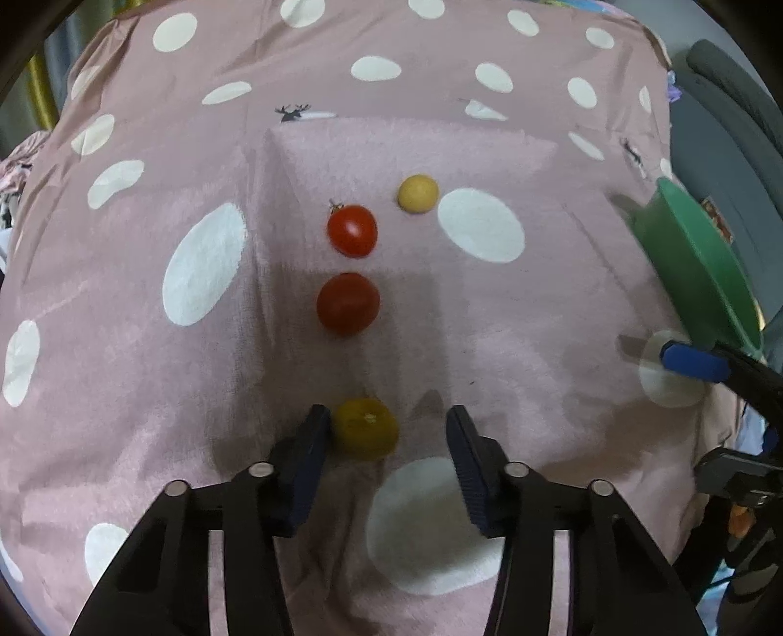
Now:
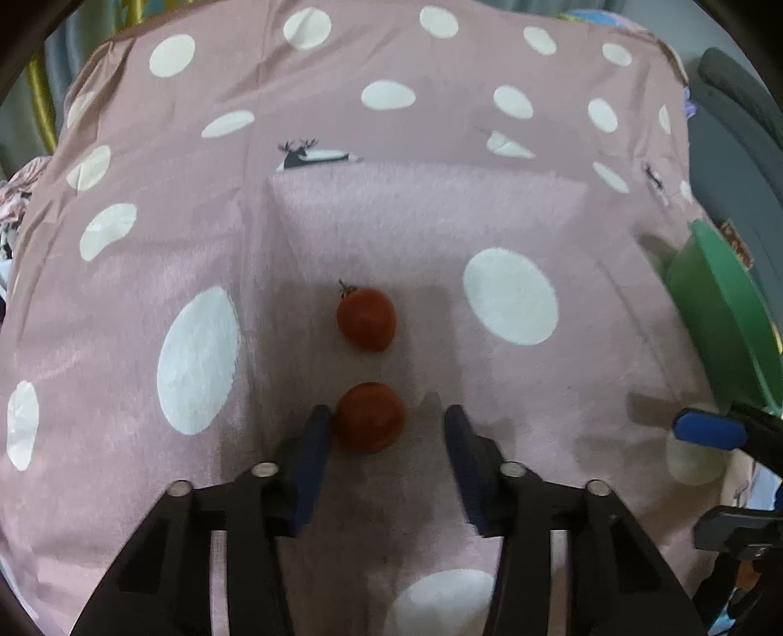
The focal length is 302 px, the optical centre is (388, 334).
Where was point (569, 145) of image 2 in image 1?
[546, 116]
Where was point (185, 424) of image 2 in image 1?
[188, 317]
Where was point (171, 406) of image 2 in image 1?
[175, 307]
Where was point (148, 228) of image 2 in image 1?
[156, 176]
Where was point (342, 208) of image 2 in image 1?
[333, 152]
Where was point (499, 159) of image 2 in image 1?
[475, 120]
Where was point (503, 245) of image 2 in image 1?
[474, 186]
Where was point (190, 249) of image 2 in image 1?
[198, 185]
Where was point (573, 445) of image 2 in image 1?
[542, 350]
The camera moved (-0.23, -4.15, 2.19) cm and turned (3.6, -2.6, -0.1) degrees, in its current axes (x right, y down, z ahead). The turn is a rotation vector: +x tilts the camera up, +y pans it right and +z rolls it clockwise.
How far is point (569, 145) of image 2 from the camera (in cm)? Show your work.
Same point in image 1: (546, 116)
Lens distortion: too large to triangulate
Depth ≈ 31.9 cm
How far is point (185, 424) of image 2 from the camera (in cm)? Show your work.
Same point in image 1: (188, 317)
Lens distortion: too large to triangulate
Depth ≈ 11.1 cm
